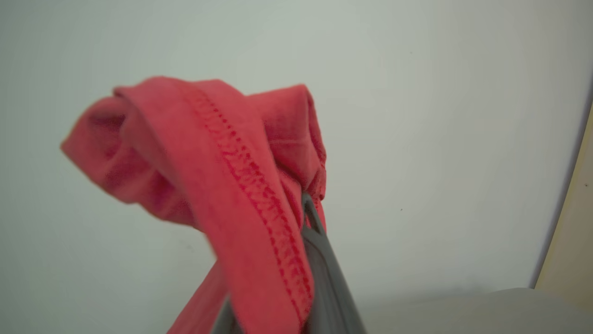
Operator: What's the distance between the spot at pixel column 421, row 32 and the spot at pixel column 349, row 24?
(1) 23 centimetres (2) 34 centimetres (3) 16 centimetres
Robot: (3) 16 centimetres
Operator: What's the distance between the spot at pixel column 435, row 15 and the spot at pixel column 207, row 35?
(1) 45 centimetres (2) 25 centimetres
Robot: (1) 45 centimetres
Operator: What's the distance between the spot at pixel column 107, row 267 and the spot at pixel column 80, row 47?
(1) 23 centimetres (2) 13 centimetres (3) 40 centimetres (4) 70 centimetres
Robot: (3) 40 centimetres
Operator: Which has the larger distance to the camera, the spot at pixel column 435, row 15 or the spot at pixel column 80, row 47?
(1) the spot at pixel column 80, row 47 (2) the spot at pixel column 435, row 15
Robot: (2) the spot at pixel column 435, row 15
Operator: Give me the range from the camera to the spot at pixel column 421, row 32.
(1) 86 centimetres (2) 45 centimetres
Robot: (2) 45 centimetres
